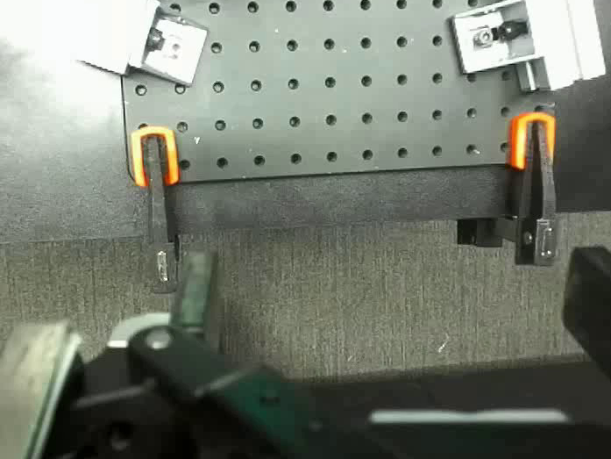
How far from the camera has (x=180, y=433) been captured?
0.381 feet

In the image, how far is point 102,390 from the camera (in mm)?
110

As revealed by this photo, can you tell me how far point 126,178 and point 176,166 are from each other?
54 millimetres

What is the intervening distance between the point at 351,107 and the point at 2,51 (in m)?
0.306

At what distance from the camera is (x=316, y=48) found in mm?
562

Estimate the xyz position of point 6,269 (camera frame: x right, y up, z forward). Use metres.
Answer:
(-0.570, -0.077, 1.209)

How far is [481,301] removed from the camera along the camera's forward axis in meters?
1.392

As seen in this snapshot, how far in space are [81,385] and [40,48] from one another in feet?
1.660

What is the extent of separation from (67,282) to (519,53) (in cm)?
96.5

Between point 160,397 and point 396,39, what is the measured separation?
515 millimetres

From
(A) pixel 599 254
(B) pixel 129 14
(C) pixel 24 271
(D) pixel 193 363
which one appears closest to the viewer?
(D) pixel 193 363

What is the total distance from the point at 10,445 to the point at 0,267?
4.085 feet

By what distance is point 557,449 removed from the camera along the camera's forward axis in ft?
0.303

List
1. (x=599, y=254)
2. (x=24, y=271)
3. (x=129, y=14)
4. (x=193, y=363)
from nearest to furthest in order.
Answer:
(x=193, y=363)
(x=599, y=254)
(x=129, y=14)
(x=24, y=271)

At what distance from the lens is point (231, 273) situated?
1.289 meters

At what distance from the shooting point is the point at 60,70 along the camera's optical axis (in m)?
0.547

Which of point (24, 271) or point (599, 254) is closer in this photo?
point (599, 254)

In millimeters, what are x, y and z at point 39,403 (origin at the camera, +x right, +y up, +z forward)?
(-40, -26, 95)

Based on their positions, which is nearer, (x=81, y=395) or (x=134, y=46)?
(x=81, y=395)

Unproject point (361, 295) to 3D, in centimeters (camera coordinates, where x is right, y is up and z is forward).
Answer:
(11.5, -13.6, 134.5)

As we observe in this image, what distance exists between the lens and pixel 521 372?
135.0 centimetres

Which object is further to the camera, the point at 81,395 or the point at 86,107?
the point at 86,107

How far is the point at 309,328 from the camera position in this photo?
52.80 inches
